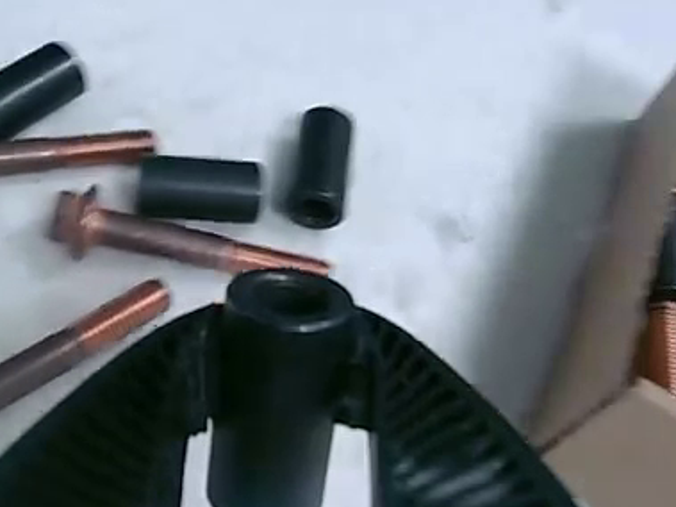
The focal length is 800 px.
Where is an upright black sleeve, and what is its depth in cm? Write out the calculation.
Pixel: (273, 393)
Endpoints: (217, 393), (334, 409)
Size in the image = sqrt((334 - 217)**2 + (409 - 393)**2) = 118 px
Physical size ~ 1.9 cm
Distance from the camera = focal length * physical size / size in the image = 800 * 1.9 / 118 = 12.9 cm
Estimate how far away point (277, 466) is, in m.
0.13
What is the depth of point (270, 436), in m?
0.13
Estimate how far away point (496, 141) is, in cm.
26.6
